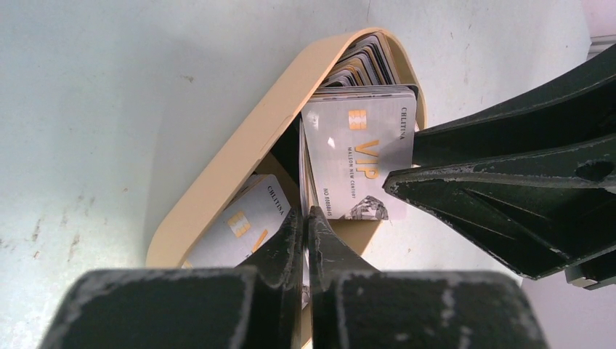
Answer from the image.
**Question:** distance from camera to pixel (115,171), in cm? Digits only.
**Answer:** 13.6

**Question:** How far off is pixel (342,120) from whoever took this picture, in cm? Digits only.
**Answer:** 14.9

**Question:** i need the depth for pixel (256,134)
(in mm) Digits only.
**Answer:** 145

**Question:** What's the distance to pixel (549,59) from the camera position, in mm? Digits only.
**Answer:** 495

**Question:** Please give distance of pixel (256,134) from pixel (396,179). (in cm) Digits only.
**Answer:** 6.9

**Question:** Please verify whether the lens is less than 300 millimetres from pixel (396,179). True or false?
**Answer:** true

